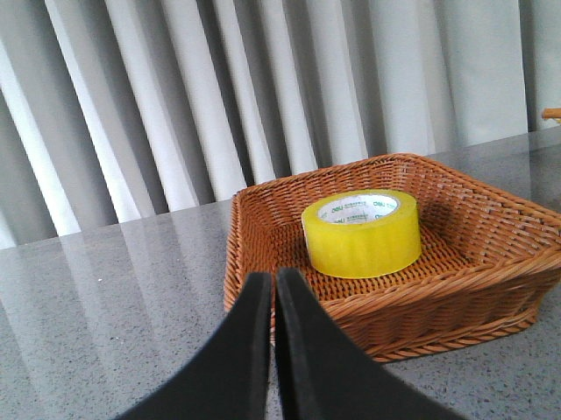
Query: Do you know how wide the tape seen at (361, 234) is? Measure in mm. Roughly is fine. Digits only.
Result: 109
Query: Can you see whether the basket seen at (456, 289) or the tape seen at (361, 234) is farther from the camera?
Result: tape
